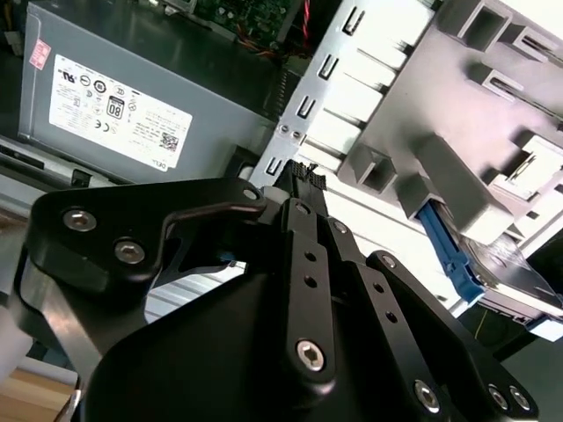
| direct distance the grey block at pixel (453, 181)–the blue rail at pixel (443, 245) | 2.3in |
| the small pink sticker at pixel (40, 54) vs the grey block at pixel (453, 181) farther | the grey block |
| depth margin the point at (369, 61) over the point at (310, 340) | 10.0in |
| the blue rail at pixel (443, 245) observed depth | 12.1in |
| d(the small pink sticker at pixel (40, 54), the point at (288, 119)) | 5.4in |
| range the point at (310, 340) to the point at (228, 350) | 0.6in |
